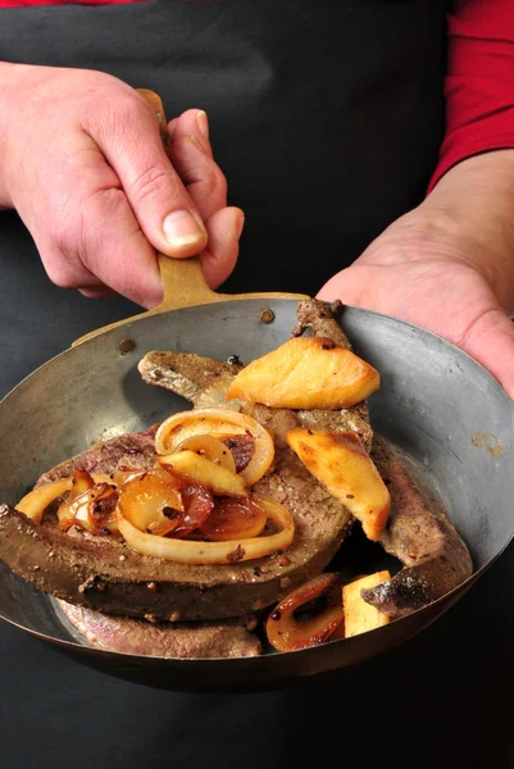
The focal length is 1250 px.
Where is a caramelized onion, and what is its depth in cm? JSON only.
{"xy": [213, 547], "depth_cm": 48.0}
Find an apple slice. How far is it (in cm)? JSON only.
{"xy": [305, 377], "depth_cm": 55.4}
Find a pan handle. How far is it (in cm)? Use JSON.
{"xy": [181, 271], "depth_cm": 59.1}
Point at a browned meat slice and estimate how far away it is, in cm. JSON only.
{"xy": [221, 374], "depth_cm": 58.3}
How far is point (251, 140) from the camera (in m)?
0.698
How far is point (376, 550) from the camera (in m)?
0.531
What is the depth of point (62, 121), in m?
0.625
